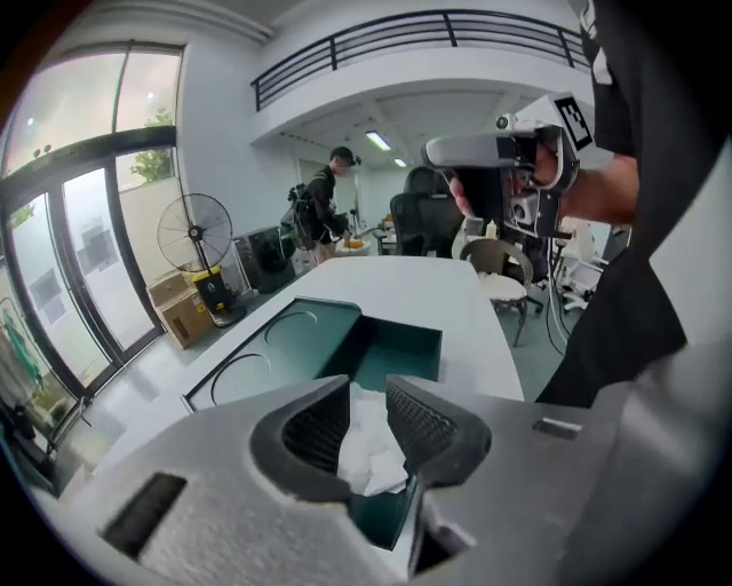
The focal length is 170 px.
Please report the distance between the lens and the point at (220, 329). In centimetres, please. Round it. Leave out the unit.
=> 166
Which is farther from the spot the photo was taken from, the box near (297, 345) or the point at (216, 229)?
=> point at (216, 229)
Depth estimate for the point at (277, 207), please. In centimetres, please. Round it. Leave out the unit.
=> 307
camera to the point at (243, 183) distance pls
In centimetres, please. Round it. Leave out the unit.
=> 228
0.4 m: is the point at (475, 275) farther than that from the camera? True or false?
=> True.
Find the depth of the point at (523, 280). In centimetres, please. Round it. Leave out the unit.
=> 106
